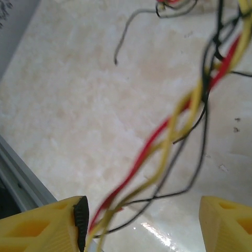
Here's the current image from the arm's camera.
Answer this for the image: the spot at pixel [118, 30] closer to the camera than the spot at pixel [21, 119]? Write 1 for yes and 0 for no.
1
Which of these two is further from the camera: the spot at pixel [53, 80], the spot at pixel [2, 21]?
the spot at pixel [2, 21]
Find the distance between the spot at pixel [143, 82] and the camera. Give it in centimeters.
approx. 23.4 centimetres
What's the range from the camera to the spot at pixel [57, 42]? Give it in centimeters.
approx. 41.3 centimetres
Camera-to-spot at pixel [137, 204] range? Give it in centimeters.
approx. 19.1 centimetres
